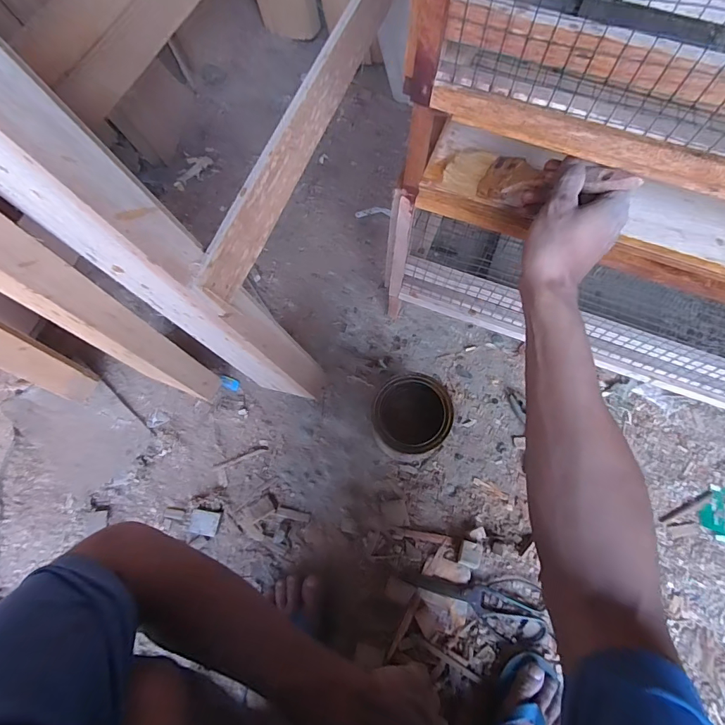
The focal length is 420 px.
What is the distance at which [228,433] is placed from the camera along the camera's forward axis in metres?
0.696

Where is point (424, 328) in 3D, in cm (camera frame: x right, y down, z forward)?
(10.7, -5.9, 73.6)

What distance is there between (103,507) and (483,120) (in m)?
0.722

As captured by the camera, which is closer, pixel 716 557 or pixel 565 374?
pixel 565 374

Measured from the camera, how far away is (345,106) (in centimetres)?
91.5

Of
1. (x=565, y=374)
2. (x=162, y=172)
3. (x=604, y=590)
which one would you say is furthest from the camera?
(x=162, y=172)

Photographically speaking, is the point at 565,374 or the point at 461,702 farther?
the point at 461,702

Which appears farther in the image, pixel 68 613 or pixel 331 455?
pixel 331 455

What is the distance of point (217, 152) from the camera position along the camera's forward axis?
2.888ft

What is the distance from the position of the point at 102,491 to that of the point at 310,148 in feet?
1.936

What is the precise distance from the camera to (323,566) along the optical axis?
24.28 inches

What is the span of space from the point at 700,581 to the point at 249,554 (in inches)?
25.89

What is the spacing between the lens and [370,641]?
0.586 m

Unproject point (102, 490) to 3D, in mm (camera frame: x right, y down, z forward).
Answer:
(-404, 198, 657)

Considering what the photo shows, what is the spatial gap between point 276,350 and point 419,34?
1.185ft

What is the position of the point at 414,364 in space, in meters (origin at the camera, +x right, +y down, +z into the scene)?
(0.087, 0.004, 0.715)

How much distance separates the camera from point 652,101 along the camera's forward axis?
0.955 feet

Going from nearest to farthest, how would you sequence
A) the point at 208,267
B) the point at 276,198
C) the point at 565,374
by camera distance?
1. the point at 565,374
2. the point at 208,267
3. the point at 276,198

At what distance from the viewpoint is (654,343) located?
1.737 ft

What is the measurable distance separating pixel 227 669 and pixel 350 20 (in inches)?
27.48

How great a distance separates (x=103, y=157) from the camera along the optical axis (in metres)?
0.320

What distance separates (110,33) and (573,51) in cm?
57.3

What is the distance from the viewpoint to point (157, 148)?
0.850 meters
